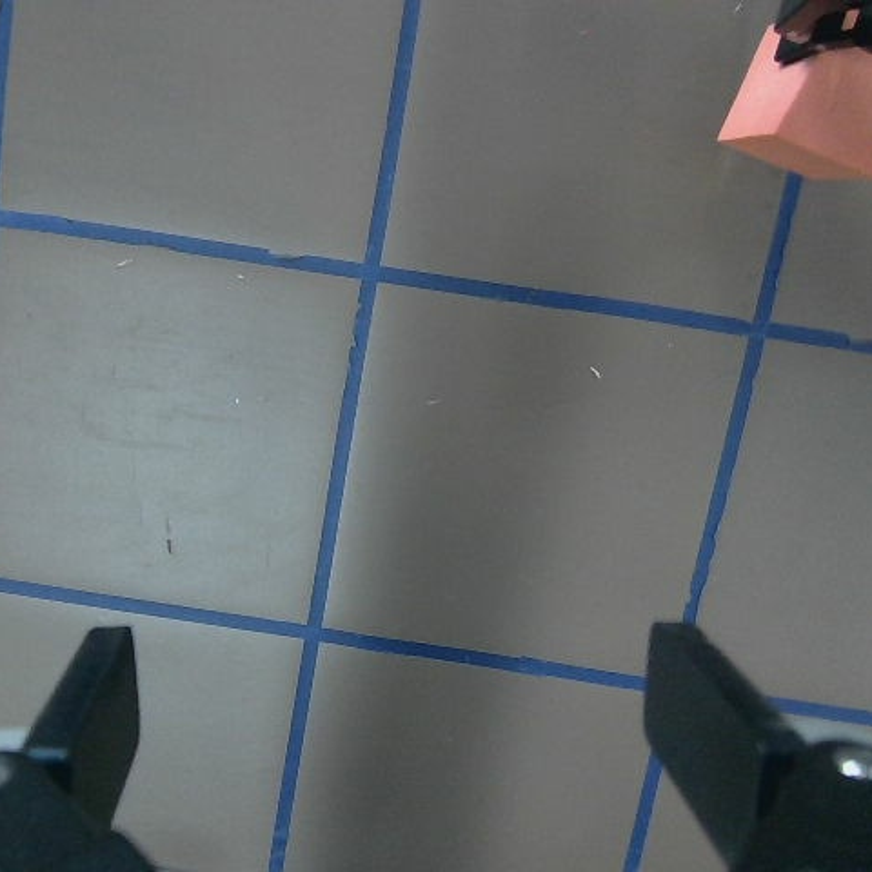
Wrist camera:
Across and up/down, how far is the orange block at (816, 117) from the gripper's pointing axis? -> right: 22 cm, up: 14 cm
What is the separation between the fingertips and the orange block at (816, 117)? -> 40 cm
